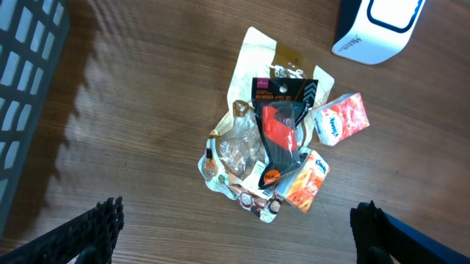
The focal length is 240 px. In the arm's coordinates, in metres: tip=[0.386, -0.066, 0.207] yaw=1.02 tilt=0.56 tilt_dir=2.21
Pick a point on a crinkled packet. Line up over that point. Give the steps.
Crinkled packet: pixel (233, 160)
Going straight down, the gripper lands at: (195, 168)
Gap right in the image ≈ 0.044 m
Gap up in the image ≈ 0.013 m
Image right, in the arm's axes = (cos(yaw), sin(yaw)) = (cos(1.02), sin(1.02)) = (0.523, 0.852)
Image up, in the arm's axes = (-sin(yaw), cos(yaw)) = (-0.852, 0.523)
Move = gap right · image right + gap up · image up = 0.044 · (0.523, 0.852) + 0.013 · (-0.852, 0.523) = (0.012, 0.044) m
New position = tip + move = (0.386, -0.066) + (0.012, 0.044) = (0.398, -0.022) m
Distance to move = √(0.012² + 0.044²) = 0.046 m
Lined up already (within 0.02 m)? 0.046 ≥ 0.02, so no
